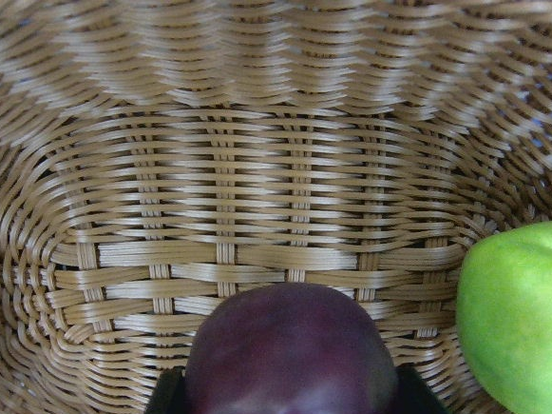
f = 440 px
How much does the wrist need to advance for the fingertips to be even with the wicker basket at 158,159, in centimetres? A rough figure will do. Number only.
4
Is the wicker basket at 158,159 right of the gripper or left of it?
left
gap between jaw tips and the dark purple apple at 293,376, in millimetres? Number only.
41
